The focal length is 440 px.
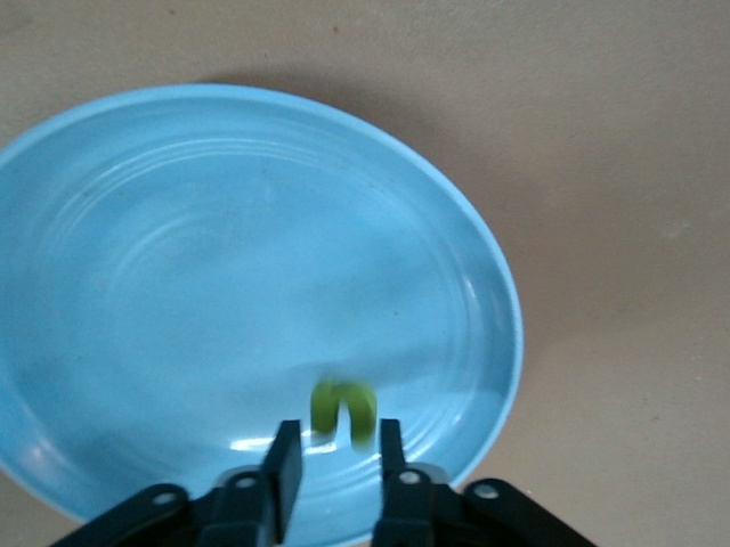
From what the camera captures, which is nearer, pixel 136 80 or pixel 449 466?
pixel 136 80

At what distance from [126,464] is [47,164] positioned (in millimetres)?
126

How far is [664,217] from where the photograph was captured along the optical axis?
6.57 inches

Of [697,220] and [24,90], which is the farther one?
[697,220]

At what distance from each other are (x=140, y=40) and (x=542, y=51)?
0.399ft

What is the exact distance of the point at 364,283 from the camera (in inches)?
6.36

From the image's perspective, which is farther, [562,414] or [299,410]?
[562,414]

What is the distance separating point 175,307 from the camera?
0.524 feet

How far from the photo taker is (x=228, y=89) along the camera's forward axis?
112mm

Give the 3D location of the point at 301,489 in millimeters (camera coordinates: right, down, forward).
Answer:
(-31, 97, 201)

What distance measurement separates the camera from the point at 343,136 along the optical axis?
12.7 cm

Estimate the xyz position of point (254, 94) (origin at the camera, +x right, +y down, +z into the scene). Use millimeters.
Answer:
(-29, -48, 114)

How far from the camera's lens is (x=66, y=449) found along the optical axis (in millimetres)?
173

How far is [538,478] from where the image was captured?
0.23 metres

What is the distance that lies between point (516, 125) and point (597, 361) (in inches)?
4.46

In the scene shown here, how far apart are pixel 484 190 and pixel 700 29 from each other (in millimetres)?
82

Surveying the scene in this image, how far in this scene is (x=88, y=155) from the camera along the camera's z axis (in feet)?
0.42

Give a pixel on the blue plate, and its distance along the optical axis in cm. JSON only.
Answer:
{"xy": [138, 227], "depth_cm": 14.5}
